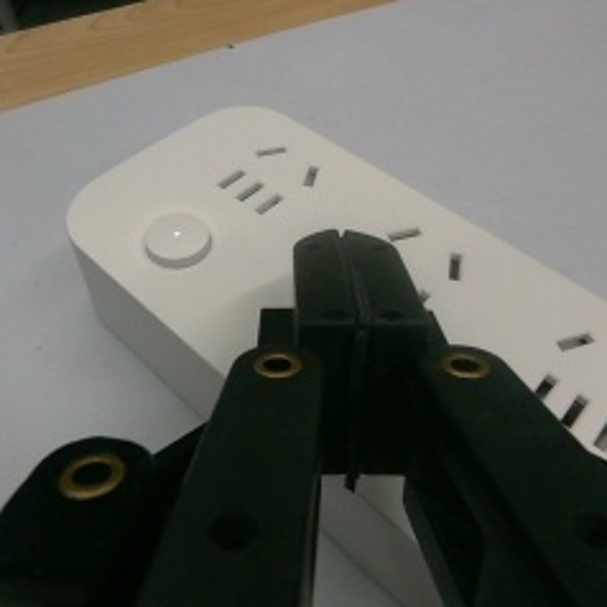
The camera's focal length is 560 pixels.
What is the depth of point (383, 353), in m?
0.08
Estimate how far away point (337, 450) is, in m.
0.09
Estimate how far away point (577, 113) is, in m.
0.22
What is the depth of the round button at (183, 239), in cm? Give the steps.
Physical size: about 1.4 cm
Edges: (144, 239), (210, 239)
Size in the image = 210 - 144 = 66 px
Distance = focal length * physical size / size in the image = 560 * 1.4 / 66 = 11.9 cm
